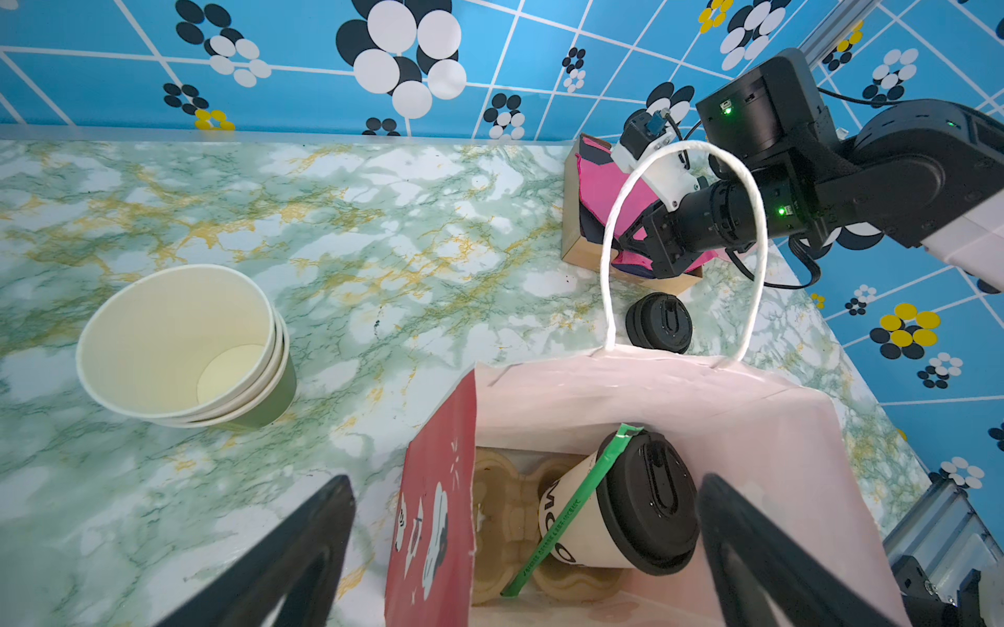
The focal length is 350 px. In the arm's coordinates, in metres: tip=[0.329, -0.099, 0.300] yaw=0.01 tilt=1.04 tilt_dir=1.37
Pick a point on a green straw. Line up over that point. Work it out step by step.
Green straw: at (570, 504)
Spot straight below the gripper: (417, 510)
Offset right in the picture ~ 0.092 m
Offset up in the picture ~ 0.001 m
Picture right, in the arm's axes = (cos(yaw), sin(yaw)) = (cos(0.01), sin(0.01)) = (1.000, 0.010)
Picture up, in the arm's axes = (-sin(yaw), cos(yaw)) = (-0.010, 1.000)
Move = offset right * picture right + offset up * picture up = 0.092 * (1.000, 0.010) + 0.001 * (-0.010, 1.000) = (0.092, 0.002) m
Target = tip + move = (0.329, -0.099) + (0.092, 0.002) = (0.421, -0.097) m
Distance to move = sqrt(0.092**2 + 0.002**2) = 0.092 m
Lined up before the move (within 0.02 m)? 0.092 >= 0.02, so no
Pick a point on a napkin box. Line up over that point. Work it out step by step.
Napkin box: at (575, 239)
Spot straight below the gripper: (417, 510)
Offset right in the picture ~ 0.163 m
Offset up in the picture ~ 0.294 m
Picture right, in the arm's axes = (cos(yaw), sin(yaw)) = (cos(0.01), sin(0.01)) = (1.000, 0.010)
Picture up, in the arm's axes = (-sin(yaw), cos(yaw)) = (-0.010, 1.000)
Move = offset right * picture right + offset up * picture up = 0.163 * (1.000, 0.010) + 0.294 * (-0.010, 1.000) = (0.160, 0.296) m
Target = tip + move = (0.329, -0.099) + (0.160, 0.296) = (0.489, 0.197) m
Distance to move = sqrt(0.160**2 + 0.296**2) = 0.336 m
Lined up before the move (within 0.02 m)? 0.336 >= 0.02, so no
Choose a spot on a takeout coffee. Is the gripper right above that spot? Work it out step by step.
Takeout coffee: at (613, 504)
Spot straight below the gripper: (417, 510)
Offset right in the picture ~ 0.114 m
Offset up in the picture ~ 0.001 m
Picture right, in the arm's axes = (cos(yaw), sin(yaw)) = (cos(0.01), sin(0.01)) = (1.000, 0.010)
Picture up, in the arm's axes = (-sin(yaw), cos(yaw)) = (-0.010, 1.000)
Move = offset right * picture right + offset up * picture up = 0.114 * (1.000, 0.010) + 0.001 * (-0.010, 1.000) = (0.114, 0.002) m
Target = tip + move = (0.329, -0.099) + (0.114, 0.002) = (0.443, -0.097) m
Distance to move = sqrt(0.114**2 + 0.002**2) = 0.114 m
Lined up (within 0.02 m)? 0.114 >= 0.02, so no
